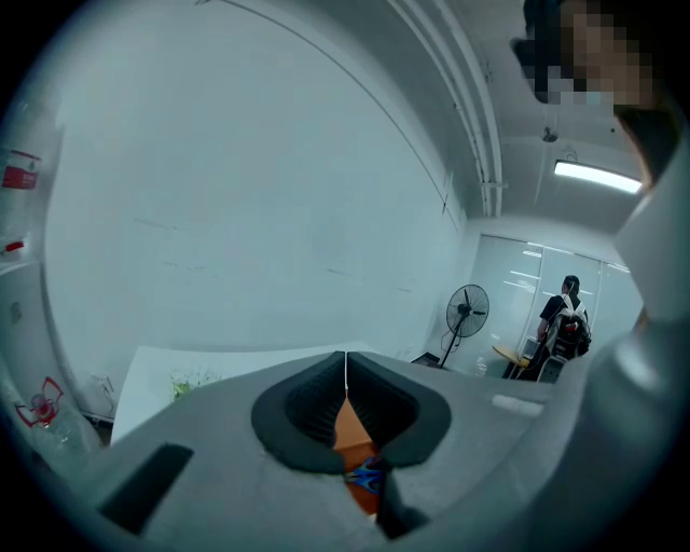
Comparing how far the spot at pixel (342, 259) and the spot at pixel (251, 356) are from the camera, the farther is the spot at pixel (342, 259).
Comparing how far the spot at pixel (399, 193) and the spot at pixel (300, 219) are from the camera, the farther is the spot at pixel (399, 193).
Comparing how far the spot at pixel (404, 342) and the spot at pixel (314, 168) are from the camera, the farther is the spot at pixel (404, 342).
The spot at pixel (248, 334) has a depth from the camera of 578 millimeters.
